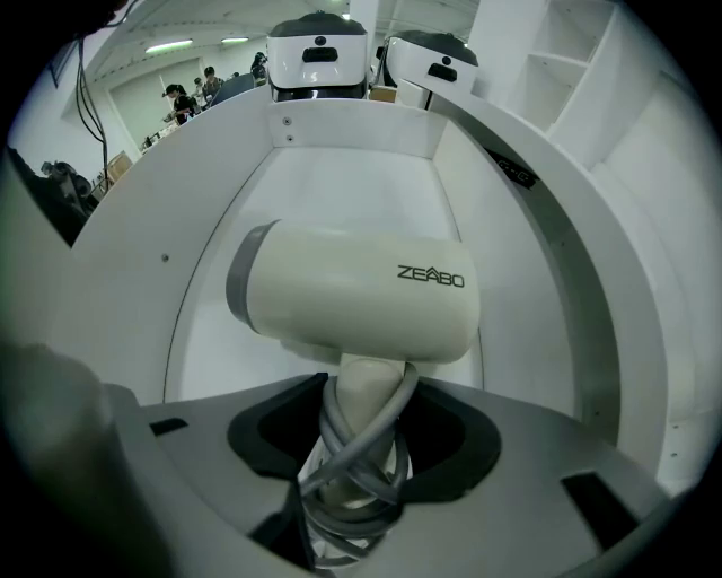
<question>Farther one, the spot at pixel <463, 192> or the spot at pixel <275, 288>?</question>
<answer>The spot at pixel <463, 192> sits farther back.</answer>
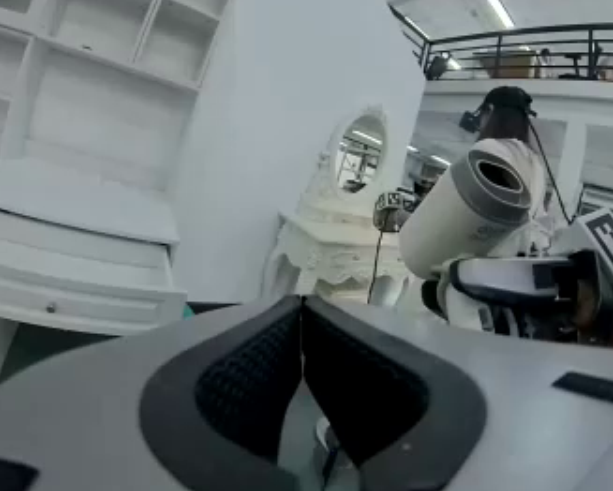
<question>Farther one, the spot at pixel <171, 188> or the open drawer at <66, 257>?</question>
<answer>The spot at pixel <171, 188> sits farther back.</answer>
